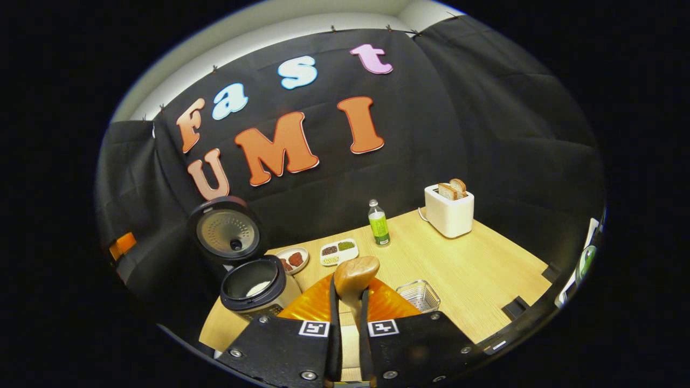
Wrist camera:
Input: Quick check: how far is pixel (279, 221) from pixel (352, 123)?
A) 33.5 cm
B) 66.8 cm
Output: B) 66.8 cm
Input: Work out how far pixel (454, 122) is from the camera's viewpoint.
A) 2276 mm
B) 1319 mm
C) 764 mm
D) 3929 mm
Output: C) 764 mm
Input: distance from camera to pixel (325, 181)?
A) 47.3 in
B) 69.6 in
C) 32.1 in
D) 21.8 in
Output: C) 32.1 in
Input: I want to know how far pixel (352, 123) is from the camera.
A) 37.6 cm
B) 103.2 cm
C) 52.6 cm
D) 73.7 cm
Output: D) 73.7 cm
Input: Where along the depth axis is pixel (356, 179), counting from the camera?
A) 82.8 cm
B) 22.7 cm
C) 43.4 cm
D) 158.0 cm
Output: A) 82.8 cm
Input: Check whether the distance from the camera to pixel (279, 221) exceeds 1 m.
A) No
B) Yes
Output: A) No
